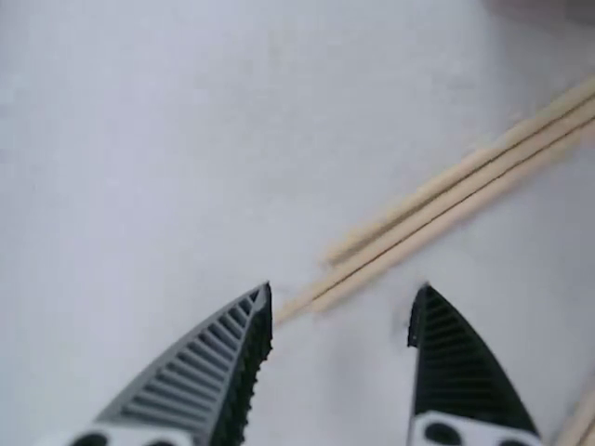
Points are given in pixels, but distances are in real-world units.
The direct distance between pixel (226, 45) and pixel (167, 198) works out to 8 centimeters.
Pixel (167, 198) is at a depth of 21 centimeters.
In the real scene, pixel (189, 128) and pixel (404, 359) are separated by 15 centimeters, point to point.
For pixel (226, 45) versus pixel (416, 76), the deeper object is pixel (226, 45).
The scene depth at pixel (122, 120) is 21 centimeters.
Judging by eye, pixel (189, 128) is 20 centimeters from the camera.
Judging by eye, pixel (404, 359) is 18 centimeters from the camera.
